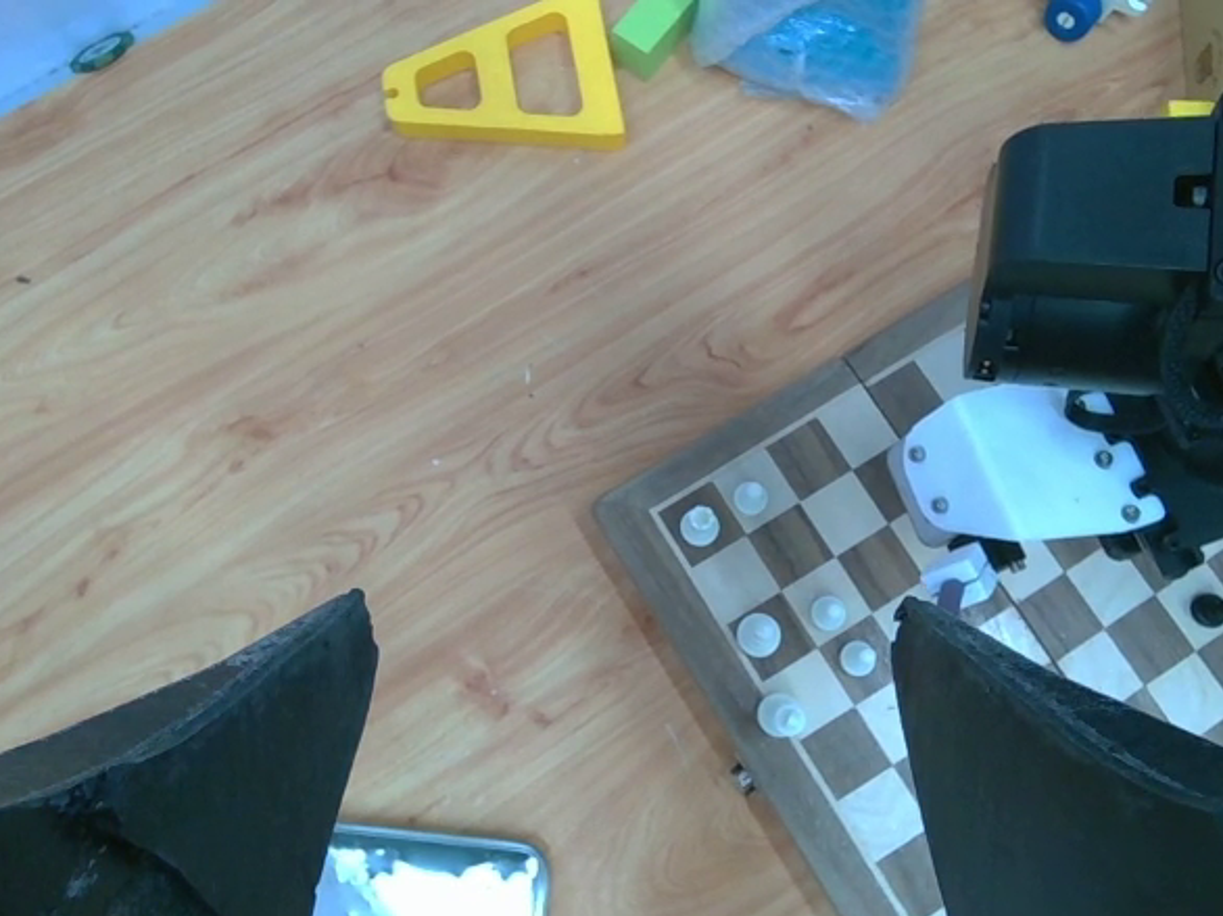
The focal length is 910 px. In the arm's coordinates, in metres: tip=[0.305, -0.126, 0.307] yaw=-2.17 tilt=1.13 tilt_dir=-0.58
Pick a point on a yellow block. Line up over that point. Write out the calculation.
Yellow block: at (591, 130)
Where the gripper would land: (665, 690)
Error right in the image ≈ -0.038 m
Error up in the image ≈ 0.291 m
Image right, in the arm's axes = (cos(yaw), sin(yaw)) = (cos(-2.17), sin(-2.17)) = (-0.564, -0.826)
Image up, in the arm's axes = (-sin(yaw), cos(yaw)) = (0.826, -0.564)
Move = error right × image right + error up × image up = -0.038 × (-0.564, -0.826) + 0.291 × (0.826, -0.564) = (0.262, -0.133) m
Target = tip + move = (0.305, -0.126) + (0.262, -0.133) = (0.567, -0.259) m
Distance to move = √(0.262² + (-0.133)²) = 0.294 m
Lined up to begin with (within 0.02 m)? 0.294 ≥ 0.02, so no
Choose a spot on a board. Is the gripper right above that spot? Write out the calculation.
Board: at (1084, 610)
Where the gripper would land: (665, 690)
Error right in the image ≈ 0.194 m
Error up in the image ≈ 0.035 m
Image right, in the arm's axes = (cos(yaw), sin(yaw)) = (cos(-2.17), sin(-2.17)) = (-0.564, -0.826)
Image up, in the arm's axes = (-sin(yaw), cos(yaw)) = (0.826, -0.564)
Move = error right × image right + error up × image up = 0.194 × (-0.564, -0.826) + 0.035 × (0.826, -0.564) = (-0.081, -0.180) m
Target = tip + move = (0.305, -0.126) + (-0.081, -0.180) = (0.224, -0.306) m
Distance to move = √((-0.081)² + (-0.180)²) = 0.197 m
Lined up (within 0.02 m)? 0.197 ≥ 0.02, so no
